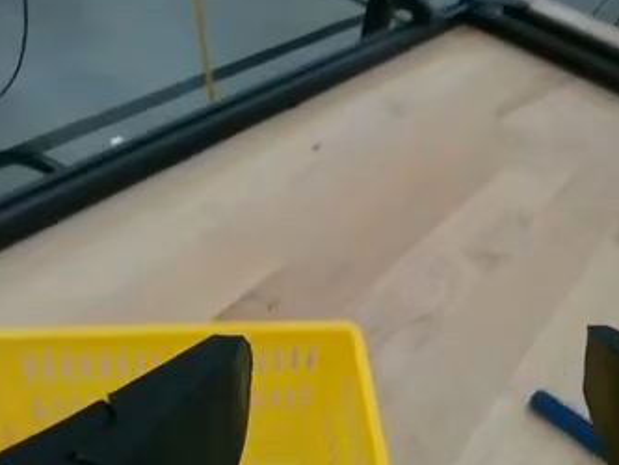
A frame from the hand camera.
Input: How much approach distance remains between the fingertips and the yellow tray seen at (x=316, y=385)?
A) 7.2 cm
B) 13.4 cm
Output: B
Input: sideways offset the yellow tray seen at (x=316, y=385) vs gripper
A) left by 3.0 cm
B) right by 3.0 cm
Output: A
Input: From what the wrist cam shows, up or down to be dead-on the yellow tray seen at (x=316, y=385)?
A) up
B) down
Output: B
